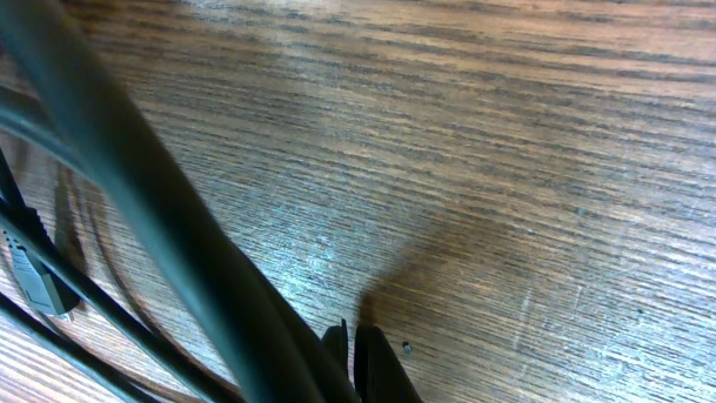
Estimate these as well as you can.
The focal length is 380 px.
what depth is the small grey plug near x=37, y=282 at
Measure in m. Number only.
0.126
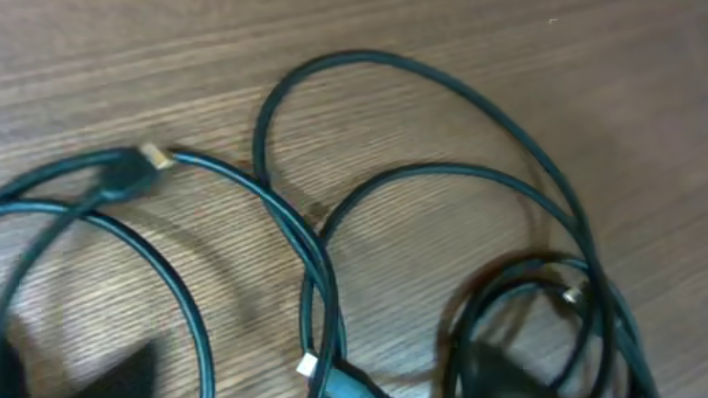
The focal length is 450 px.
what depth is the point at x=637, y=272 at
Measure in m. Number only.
0.265
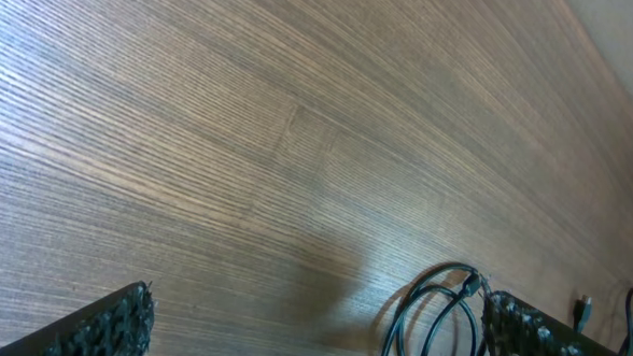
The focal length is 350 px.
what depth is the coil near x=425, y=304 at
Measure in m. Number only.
0.321
